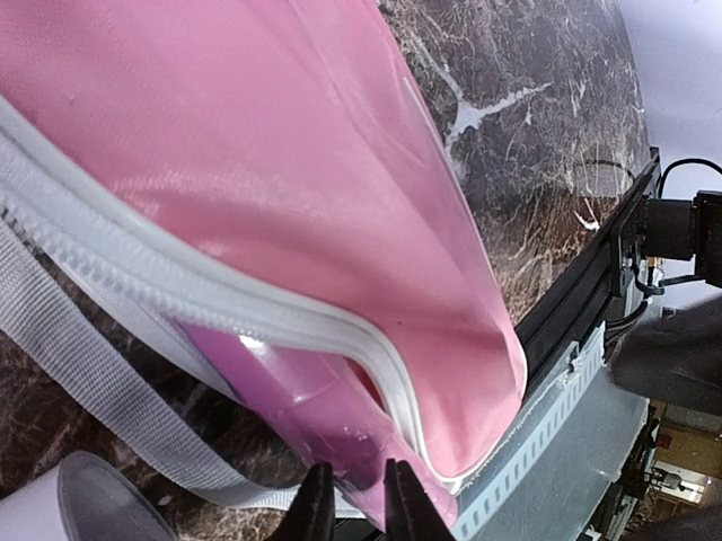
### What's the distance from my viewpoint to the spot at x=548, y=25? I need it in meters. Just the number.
0.199

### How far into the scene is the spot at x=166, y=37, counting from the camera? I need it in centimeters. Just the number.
7.5

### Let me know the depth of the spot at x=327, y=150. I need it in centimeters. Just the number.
10.6

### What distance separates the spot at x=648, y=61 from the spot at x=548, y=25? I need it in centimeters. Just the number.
32.8

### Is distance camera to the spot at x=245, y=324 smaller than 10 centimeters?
yep

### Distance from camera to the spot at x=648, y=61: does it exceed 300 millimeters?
yep

